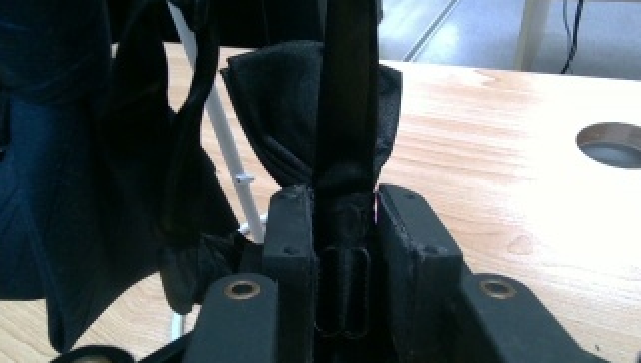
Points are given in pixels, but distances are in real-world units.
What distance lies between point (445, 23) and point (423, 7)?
0.233m

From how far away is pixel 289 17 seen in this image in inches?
53.68

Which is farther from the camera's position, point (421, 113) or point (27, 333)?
point (421, 113)

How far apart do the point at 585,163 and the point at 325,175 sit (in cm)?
23.2

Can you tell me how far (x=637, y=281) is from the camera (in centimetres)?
20.5

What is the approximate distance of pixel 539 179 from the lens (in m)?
0.266

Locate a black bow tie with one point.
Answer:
[333,173]

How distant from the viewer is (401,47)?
1842 mm

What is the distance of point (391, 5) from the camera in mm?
2206

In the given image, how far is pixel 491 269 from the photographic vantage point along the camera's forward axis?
0.727 ft

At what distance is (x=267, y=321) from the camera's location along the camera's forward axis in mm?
62

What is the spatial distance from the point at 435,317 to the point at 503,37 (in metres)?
1.927

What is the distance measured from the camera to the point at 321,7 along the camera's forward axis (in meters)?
1.416

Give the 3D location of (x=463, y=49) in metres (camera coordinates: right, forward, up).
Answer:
(0.562, 1.745, 0.518)

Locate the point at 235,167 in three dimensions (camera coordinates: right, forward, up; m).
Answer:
(-0.031, 0.158, 0.005)

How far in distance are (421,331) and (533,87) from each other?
31.9 centimetres

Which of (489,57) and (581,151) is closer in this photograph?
(581,151)

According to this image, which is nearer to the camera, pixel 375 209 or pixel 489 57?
pixel 375 209
